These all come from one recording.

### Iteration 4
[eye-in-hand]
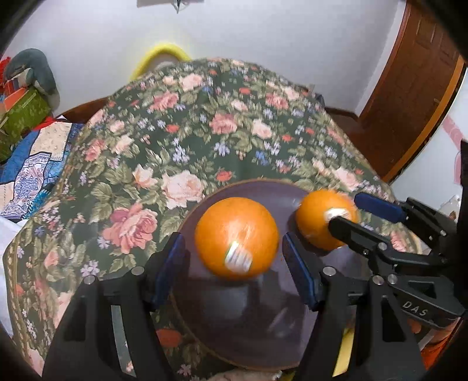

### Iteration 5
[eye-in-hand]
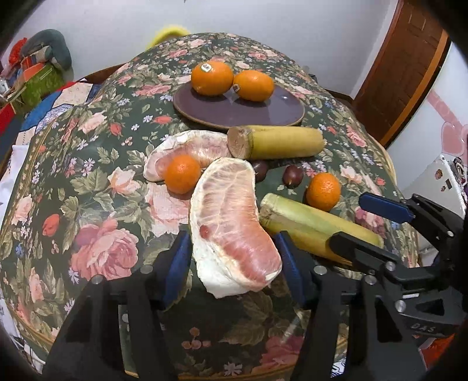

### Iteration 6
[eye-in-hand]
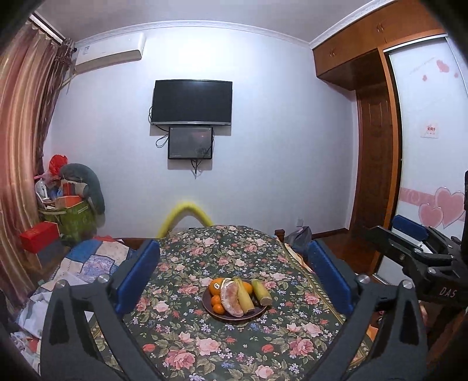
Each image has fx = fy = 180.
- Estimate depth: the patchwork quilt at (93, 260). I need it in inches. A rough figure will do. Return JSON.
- {"estimate_in": 28}
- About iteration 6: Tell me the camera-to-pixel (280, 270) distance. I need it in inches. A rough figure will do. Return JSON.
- {"estimate_in": 25}
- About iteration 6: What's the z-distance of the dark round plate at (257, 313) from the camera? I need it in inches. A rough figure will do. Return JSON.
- {"estimate_in": 15}
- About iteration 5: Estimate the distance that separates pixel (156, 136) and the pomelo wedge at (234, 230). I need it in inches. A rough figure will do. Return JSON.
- {"estimate_in": 6}
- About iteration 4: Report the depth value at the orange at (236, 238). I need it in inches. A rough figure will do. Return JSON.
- {"estimate_in": 4}
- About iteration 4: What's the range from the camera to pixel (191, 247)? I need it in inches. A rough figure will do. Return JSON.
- {"estimate_in": 6}
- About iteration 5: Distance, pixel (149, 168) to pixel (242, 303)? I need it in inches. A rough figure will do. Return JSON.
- {"estimate_in": 5}
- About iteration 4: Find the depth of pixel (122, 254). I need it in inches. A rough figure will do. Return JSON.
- {"estimate_in": 5}
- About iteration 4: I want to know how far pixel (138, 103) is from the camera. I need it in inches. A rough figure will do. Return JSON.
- {"estimate_in": 12}
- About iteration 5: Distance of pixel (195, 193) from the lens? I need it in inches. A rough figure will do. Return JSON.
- {"estimate_in": 5}
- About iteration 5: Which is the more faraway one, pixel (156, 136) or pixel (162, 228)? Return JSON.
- {"estimate": "pixel (156, 136)"}
